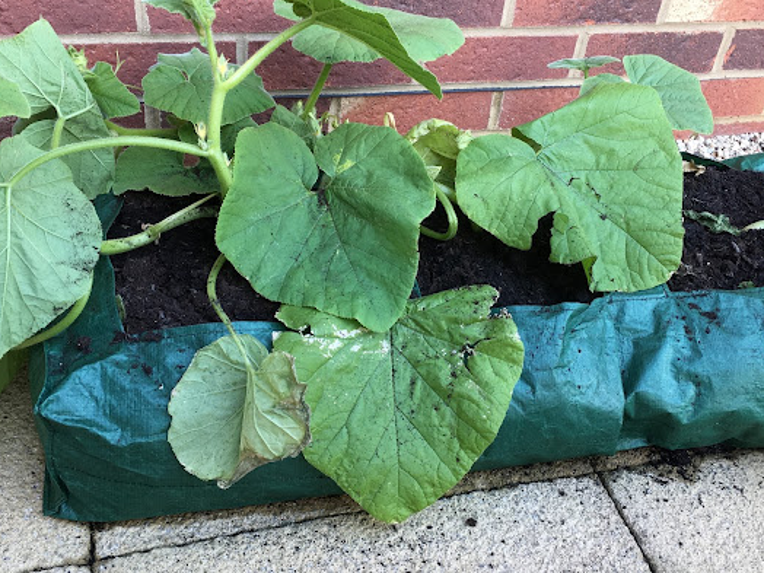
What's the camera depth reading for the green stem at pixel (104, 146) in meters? 1.22 meters
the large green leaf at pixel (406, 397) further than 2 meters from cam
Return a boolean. false
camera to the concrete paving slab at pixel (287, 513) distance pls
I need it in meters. 1.35 meters
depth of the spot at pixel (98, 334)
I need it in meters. 1.28 meters
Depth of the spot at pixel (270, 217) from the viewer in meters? 1.28 meters
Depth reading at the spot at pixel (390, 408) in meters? 1.27 meters
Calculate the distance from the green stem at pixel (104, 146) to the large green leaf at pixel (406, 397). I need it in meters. 0.40 meters
